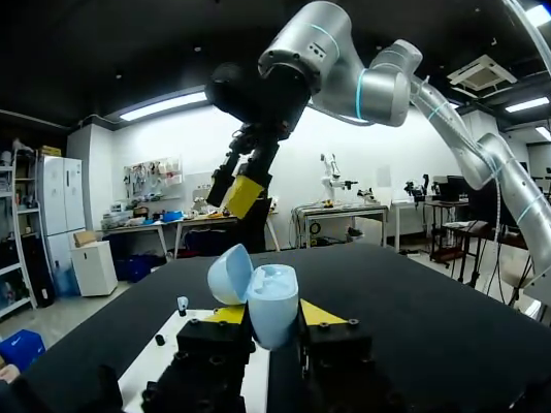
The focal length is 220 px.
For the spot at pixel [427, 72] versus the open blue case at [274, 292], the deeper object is the spot at pixel [427, 72].
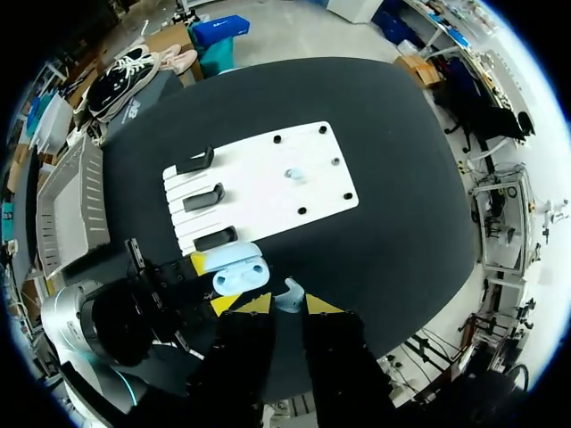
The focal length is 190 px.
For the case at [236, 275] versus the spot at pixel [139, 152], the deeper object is the spot at pixel [139, 152].
